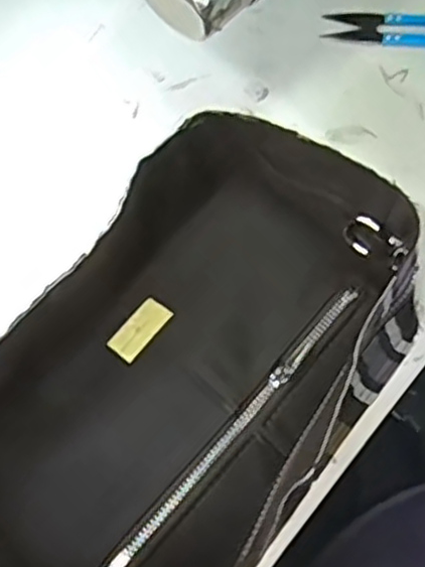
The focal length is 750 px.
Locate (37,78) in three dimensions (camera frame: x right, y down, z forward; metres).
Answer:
(-0.098, -0.115, 0.424)

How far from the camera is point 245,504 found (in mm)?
322

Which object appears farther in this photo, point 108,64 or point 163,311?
point 108,64

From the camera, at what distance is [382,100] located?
15.27 inches

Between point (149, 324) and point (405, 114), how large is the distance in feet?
0.560

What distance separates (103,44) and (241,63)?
8.0 centimetres

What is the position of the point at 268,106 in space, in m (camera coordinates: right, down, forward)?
(0.030, -0.095, 0.397)

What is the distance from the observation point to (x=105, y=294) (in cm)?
35.3

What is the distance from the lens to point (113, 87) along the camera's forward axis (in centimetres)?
41.2

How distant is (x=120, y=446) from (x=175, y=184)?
0.114 meters

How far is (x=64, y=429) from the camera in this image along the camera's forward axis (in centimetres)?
34.4

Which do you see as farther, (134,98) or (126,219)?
(134,98)

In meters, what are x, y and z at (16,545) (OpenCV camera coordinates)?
(-0.075, 0.100, 0.324)

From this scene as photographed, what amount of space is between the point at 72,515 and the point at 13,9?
284 millimetres

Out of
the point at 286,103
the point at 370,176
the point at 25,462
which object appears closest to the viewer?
the point at 370,176

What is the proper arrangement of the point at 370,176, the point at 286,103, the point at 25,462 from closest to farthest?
the point at 370,176, the point at 25,462, the point at 286,103

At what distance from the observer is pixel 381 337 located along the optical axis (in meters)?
0.327

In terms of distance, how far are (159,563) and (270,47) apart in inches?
10.28

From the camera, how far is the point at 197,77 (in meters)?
0.408

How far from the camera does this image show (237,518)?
0.320 metres

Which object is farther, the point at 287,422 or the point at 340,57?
the point at 340,57

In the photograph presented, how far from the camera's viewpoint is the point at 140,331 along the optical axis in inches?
13.87

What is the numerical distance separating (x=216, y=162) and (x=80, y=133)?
111 mm
